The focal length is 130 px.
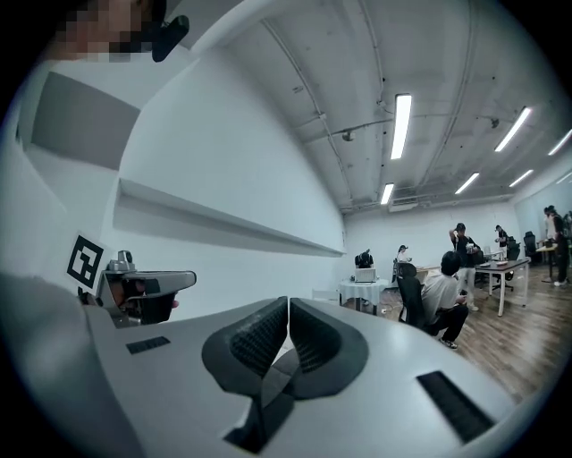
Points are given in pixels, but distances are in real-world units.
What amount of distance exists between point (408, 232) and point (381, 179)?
256.6 cm

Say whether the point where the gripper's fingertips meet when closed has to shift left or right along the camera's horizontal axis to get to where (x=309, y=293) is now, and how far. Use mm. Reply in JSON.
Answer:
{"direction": "right", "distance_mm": 331}

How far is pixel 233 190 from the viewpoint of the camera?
0.728m

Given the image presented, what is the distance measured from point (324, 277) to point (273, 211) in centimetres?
218.1

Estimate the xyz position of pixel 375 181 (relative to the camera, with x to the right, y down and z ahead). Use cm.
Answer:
(259.0, -140.7, 344.7)

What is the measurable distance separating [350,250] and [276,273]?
4852 millimetres

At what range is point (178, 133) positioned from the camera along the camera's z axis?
44.2 centimetres

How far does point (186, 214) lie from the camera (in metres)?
0.602

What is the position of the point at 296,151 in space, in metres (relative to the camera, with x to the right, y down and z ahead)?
(0.116, -1.075, 1.725)

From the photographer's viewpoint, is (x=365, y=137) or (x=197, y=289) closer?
(x=197, y=289)

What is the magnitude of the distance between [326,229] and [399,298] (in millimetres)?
3517

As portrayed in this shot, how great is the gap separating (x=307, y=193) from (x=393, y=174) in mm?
3158

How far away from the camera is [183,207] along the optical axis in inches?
22.13

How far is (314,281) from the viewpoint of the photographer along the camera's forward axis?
2.084 m

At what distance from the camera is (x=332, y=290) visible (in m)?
3.197

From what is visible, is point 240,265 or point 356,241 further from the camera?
point 356,241

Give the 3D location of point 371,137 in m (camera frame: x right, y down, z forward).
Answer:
(1.573, -1.728, 2.016)

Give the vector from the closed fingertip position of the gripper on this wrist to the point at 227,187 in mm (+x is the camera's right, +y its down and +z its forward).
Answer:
(-326, -282, 584)

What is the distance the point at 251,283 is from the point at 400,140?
2715 mm

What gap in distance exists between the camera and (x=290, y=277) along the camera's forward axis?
1439mm

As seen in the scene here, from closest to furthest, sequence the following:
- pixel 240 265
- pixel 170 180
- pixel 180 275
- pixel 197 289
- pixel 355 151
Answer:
pixel 180 275 → pixel 170 180 → pixel 197 289 → pixel 240 265 → pixel 355 151

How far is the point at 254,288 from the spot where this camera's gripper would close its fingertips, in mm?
974

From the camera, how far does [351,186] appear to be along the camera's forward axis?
3.767 meters

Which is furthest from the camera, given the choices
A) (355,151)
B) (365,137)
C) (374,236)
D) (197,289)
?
(374,236)

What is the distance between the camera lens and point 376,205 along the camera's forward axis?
461.9 centimetres

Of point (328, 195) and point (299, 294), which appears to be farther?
point (328, 195)

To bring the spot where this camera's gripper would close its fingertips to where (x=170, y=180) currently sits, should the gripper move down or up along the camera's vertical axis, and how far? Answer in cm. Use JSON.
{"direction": "up", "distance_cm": 24.9}
